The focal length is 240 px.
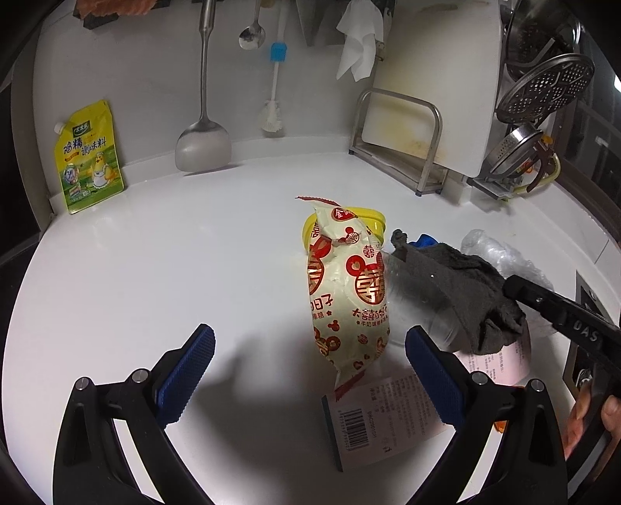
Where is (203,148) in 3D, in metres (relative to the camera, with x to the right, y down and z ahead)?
(-0.165, -0.171, 0.311)

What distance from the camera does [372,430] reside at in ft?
0.370

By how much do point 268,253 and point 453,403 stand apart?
203mm

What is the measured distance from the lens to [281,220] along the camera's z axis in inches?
10.92

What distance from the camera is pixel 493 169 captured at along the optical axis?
1.063 ft

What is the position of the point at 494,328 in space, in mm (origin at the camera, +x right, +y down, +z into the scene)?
(123, 45, 120)

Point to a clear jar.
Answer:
(419, 311)

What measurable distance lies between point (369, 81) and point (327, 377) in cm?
55.1

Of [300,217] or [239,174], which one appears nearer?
[300,217]

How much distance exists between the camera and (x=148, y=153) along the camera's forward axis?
0.315 meters

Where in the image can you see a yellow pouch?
[89,155]

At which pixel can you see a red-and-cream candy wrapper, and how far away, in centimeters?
(346, 288), 12.7 centimeters

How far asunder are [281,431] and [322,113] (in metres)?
0.521

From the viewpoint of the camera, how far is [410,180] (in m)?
0.392

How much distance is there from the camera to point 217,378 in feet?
0.447

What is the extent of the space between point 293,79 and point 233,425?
0.501 metres

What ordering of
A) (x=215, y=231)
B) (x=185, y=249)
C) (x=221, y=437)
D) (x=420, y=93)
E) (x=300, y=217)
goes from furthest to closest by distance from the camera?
(x=420, y=93)
(x=300, y=217)
(x=215, y=231)
(x=185, y=249)
(x=221, y=437)

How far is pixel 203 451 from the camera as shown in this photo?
0.318 feet

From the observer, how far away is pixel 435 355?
0.081m

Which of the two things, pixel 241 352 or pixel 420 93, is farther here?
pixel 420 93
